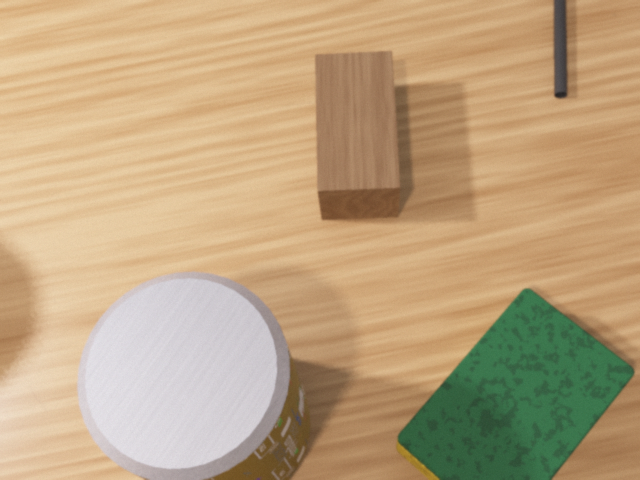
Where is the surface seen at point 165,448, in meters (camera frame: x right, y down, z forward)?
(-0.051, 0.069, 0.285)

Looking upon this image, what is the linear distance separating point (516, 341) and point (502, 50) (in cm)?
17.2

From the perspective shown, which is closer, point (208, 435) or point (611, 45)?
point (208, 435)

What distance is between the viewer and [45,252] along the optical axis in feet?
1.426

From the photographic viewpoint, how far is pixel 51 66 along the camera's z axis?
1.564ft

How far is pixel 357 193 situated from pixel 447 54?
0.365ft

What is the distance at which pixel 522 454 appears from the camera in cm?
35.5

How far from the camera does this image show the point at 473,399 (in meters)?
0.364

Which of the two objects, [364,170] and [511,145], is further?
[511,145]

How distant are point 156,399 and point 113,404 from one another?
1.5 centimetres

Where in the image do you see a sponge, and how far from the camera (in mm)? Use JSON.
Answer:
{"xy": [516, 399], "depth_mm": 363}

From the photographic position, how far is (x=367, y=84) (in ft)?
1.379

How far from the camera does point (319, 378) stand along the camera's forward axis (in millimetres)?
402

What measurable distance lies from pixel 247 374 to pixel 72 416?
0.483 feet

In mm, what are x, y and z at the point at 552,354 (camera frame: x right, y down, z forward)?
(100, 49, 370)

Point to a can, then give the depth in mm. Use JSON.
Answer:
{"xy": [193, 383], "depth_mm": 292}

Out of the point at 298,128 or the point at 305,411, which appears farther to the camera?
the point at 298,128

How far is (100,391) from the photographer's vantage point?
293mm

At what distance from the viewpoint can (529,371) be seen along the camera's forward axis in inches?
14.47
